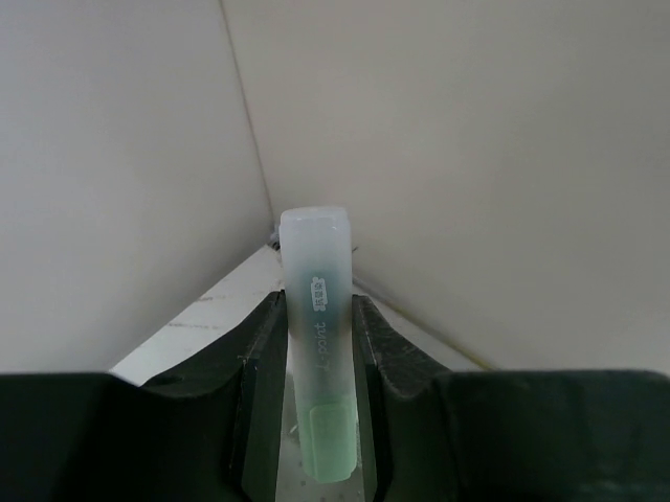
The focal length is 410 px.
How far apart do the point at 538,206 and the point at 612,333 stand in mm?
98

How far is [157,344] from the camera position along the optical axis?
0.37 m

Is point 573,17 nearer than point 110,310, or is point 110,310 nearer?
point 573,17

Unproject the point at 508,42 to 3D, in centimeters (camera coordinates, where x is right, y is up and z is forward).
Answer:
(8.3, 10.4, 19.7)

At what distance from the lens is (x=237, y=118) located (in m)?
0.38

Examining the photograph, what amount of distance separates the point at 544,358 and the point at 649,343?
3.19 inches

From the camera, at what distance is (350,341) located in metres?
0.15

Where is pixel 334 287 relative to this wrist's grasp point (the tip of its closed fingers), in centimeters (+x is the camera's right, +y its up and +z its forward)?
(0.5, 0.6, -0.4)

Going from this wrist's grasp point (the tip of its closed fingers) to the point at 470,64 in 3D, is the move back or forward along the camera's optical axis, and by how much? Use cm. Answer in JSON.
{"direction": "forward", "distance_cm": 6.6}

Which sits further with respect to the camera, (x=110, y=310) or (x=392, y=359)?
(x=110, y=310)

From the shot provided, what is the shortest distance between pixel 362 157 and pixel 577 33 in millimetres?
167

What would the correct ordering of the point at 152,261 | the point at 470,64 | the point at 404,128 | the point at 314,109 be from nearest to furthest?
the point at 470,64, the point at 404,128, the point at 314,109, the point at 152,261

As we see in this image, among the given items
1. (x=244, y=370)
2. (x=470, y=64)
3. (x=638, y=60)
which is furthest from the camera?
(x=470, y=64)

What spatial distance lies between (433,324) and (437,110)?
0.21m

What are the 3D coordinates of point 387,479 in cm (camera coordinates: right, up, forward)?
(0.8, -3.6, 6.5)

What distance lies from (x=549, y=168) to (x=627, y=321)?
0.11 metres

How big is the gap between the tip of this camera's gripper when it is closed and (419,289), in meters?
0.24

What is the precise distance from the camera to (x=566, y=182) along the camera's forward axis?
0.22m

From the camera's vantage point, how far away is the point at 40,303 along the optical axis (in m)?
0.32

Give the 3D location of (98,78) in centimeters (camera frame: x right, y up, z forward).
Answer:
(-16.2, 12.1, 27.5)

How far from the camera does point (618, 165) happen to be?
0.20 meters

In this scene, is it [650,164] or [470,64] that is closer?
[650,164]

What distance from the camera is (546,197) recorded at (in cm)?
23.2

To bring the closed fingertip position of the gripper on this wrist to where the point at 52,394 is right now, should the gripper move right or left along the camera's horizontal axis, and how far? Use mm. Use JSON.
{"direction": "left", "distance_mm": 17}

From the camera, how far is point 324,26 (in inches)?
10.45

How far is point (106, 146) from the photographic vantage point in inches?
11.83

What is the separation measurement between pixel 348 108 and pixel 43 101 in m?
0.20
